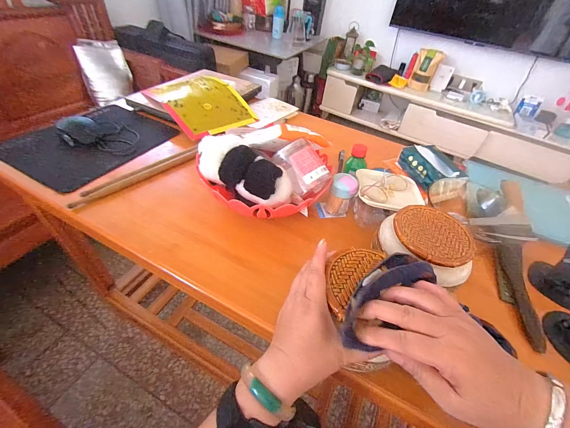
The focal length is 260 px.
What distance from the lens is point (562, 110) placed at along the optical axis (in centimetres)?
165.6

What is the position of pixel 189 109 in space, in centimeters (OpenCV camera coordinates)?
(-23.9, -26.2, 65.9)

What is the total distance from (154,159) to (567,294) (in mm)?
798

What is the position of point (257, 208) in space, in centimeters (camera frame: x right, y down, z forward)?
(-4.3, -0.8, 41.7)

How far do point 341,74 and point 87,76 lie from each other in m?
1.649

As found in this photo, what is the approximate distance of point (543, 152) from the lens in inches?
65.76

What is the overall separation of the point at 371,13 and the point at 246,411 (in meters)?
2.640

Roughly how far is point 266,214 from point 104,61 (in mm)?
1500

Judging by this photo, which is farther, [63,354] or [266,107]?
[63,354]

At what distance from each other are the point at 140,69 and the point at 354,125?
1.592 meters

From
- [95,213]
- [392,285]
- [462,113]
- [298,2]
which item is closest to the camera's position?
[392,285]

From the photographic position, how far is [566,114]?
1656 millimetres

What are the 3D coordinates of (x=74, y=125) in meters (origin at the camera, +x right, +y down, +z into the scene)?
(-0.460, -0.194, 0.575)

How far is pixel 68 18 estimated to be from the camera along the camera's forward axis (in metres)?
1.217

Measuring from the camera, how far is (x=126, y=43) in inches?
54.23

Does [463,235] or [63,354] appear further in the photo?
[63,354]

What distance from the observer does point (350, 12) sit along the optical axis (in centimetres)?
211.8

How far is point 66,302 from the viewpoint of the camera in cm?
107.1

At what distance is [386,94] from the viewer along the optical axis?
82.44 inches

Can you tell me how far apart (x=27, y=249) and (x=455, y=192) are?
1.296 meters

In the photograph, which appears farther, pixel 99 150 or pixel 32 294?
pixel 32 294

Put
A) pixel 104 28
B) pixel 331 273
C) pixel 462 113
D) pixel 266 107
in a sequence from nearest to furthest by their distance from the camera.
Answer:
pixel 331 273 → pixel 266 107 → pixel 104 28 → pixel 462 113

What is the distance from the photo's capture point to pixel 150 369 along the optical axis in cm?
92.0
